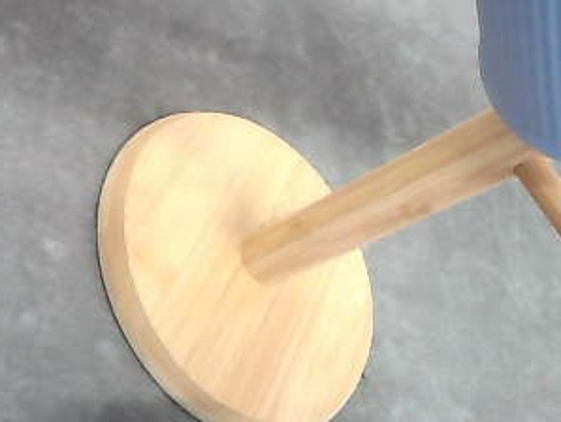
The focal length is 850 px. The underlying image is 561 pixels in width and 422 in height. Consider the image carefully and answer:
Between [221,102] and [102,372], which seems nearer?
[102,372]

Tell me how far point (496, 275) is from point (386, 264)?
0.104 metres

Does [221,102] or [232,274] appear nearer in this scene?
[232,274]

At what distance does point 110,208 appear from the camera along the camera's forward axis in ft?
1.118

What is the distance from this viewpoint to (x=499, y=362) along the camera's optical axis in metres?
0.503

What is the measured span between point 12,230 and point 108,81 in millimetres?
94

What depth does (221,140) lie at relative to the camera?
39.4cm

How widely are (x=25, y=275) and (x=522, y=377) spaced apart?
32.1 centimetres

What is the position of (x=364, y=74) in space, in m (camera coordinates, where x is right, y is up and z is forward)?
(0.049, 0.081, 0.523)

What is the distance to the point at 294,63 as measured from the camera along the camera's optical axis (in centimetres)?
48.0

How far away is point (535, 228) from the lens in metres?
0.595

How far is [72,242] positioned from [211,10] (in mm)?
172

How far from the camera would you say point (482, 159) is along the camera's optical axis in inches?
11.75

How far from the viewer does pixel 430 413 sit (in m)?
0.441

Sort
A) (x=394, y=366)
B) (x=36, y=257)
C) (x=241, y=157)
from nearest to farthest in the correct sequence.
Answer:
(x=36, y=257)
(x=241, y=157)
(x=394, y=366)

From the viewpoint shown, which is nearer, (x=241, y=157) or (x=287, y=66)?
(x=241, y=157)

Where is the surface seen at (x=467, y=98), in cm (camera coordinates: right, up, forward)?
(12.5, 7.5, 60.0)

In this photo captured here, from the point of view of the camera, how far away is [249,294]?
0.367 meters

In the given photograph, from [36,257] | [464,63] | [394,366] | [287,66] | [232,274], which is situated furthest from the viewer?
[464,63]

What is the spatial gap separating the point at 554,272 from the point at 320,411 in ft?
0.905

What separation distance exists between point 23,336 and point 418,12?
0.397 metres

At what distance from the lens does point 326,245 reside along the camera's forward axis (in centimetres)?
34.9

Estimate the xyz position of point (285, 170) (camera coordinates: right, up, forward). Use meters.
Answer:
(0.002, 0.020, 0.418)
